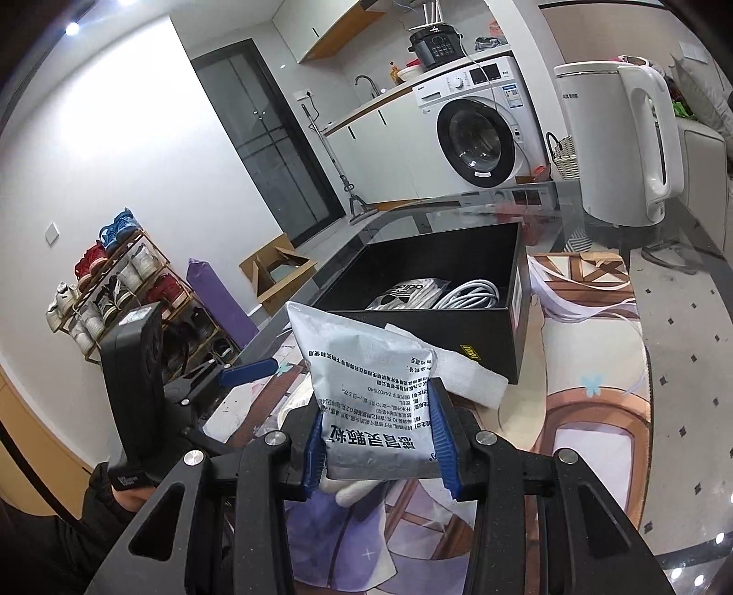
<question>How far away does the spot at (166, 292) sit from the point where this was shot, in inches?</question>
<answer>40.7 in</answer>
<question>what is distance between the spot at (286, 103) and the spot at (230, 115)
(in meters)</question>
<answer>0.493 m</answer>
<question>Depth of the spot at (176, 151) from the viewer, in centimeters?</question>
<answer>101.5 cm</answer>
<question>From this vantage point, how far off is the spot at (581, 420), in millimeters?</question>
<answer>140 mm</answer>
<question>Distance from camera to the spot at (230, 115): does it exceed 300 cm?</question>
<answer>no</answer>
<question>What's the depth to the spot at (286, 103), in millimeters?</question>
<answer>1793 mm</answer>
